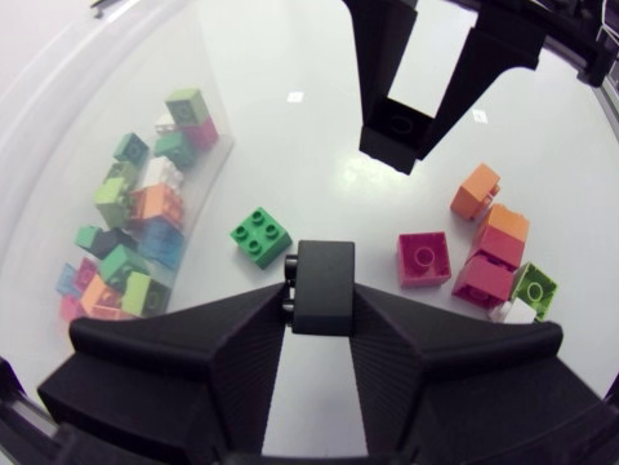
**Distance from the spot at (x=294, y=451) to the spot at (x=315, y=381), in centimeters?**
5.4 cm

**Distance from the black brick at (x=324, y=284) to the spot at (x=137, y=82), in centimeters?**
14.9 cm

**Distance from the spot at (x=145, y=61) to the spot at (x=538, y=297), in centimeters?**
28.9 cm

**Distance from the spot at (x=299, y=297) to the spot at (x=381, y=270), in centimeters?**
11.5 cm

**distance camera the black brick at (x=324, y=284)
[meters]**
0.099 m

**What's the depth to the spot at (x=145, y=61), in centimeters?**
12.9 cm

